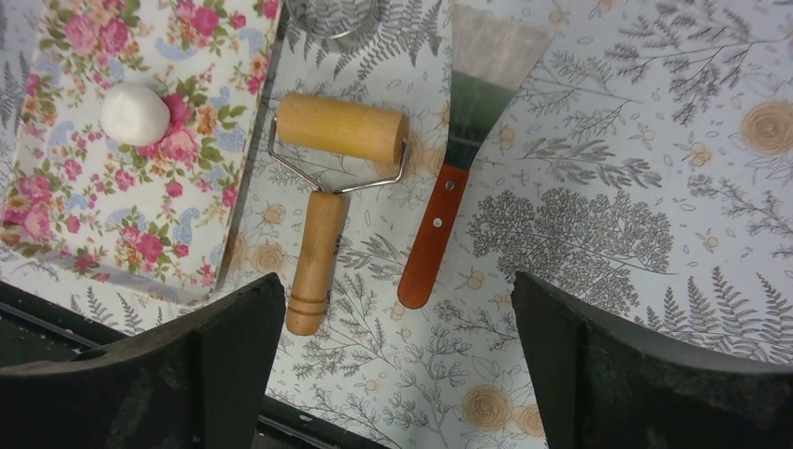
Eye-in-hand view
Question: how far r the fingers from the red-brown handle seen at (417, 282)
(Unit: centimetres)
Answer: ~17.1 centimeters.

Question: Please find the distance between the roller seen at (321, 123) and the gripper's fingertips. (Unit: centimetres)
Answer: ~18.6 centimeters.

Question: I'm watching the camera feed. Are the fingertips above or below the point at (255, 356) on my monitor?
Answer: Above.

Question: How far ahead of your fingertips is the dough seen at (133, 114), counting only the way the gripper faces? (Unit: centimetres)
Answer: ~19.2 centimeters.

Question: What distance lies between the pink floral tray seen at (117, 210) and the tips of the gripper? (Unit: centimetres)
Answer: ~33.3 centimeters.

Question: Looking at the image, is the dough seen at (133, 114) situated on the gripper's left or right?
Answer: Left.

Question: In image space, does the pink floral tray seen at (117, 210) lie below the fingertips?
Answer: No.

